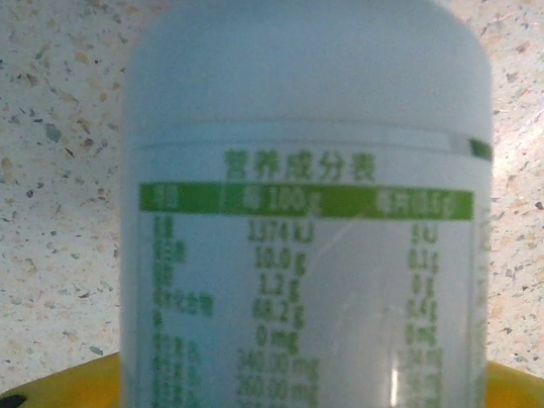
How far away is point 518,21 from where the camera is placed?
0.314 ft

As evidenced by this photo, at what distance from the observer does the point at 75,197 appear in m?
0.122

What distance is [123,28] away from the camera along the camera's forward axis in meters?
0.100

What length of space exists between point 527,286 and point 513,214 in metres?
0.031

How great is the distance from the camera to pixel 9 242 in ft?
0.427

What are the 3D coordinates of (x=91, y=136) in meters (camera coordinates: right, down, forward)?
(-0.051, -0.019, 0.113)

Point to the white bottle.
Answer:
(304, 223)

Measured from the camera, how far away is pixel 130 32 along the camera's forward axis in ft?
0.329

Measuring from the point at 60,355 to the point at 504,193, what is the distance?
6.68 inches

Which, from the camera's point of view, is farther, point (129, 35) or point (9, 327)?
point (9, 327)

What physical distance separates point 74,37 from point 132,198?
2.76 inches

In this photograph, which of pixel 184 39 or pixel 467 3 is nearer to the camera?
pixel 184 39

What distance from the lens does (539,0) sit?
94 millimetres

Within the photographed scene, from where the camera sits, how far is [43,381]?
0.067 meters

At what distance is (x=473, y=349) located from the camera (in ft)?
0.159

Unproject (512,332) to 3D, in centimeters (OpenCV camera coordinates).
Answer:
(9.1, 4.9, 14.3)

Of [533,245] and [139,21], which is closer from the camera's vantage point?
[139,21]
